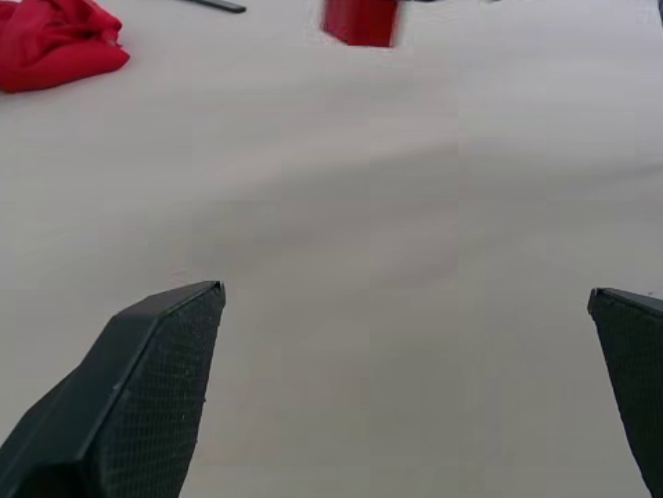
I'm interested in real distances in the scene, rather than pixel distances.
Input: Estimate the distance that separates pixel <451, 256> and pixel <190, 350>.
Output: Best guess: 21 cm.
Input: camera to pixel <655, 162> distance pls
Output: It's 34 cm away.
Input: How far does pixel <190, 350> lie from the point of view of this shot?
Output: Around 8 cm.
Input: Which is more close to camera, pixel <150, 338> or pixel <451, 256>?
Output: Pixel <150, 338> sits closer.
Input: I need to know which of pixel <93, 14> and pixel <648, 437> is farther from the camera.
Output: Probably pixel <93, 14>.
Input: How far is pixel <133, 313> from pixel <648, 437>?
Output: Looks like 8 cm.
Input: If I'm looking through this camera, how far away is pixel <133, 313>?
Output: 8 cm or so.
